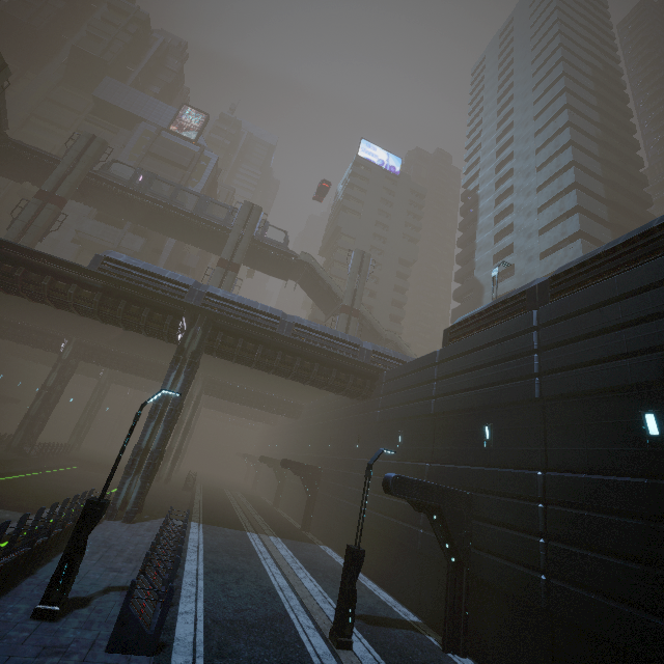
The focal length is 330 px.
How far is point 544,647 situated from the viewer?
908cm

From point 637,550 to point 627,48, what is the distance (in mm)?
110104

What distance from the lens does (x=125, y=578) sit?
10.7 metres

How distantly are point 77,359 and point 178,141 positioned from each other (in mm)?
37475

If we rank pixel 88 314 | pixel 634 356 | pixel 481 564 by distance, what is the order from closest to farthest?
pixel 634 356
pixel 481 564
pixel 88 314

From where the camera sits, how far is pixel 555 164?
1373 inches

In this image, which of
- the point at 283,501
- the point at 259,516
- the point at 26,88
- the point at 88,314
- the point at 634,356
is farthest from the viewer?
the point at 26,88

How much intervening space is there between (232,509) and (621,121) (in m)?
60.9

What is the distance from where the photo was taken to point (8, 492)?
72.7ft

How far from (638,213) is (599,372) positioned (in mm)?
36522

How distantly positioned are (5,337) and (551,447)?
4716 centimetres

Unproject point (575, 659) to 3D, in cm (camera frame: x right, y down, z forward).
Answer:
(613, 825, 837)

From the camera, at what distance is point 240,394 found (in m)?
39.8

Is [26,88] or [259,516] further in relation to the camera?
[26,88]

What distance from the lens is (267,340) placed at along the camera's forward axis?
72.2ft

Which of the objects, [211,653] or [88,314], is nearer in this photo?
[211,653]

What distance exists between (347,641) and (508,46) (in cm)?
7752

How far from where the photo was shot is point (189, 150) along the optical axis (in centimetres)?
5256

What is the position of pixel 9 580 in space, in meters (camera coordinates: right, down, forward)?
(-8.46, 6.53, 8.72)

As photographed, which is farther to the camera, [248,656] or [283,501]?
[283,501]

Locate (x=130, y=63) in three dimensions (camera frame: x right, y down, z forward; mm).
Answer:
(-41825, -55588, 68812)

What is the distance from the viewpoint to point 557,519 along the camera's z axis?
9.64m

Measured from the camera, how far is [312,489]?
27781mm
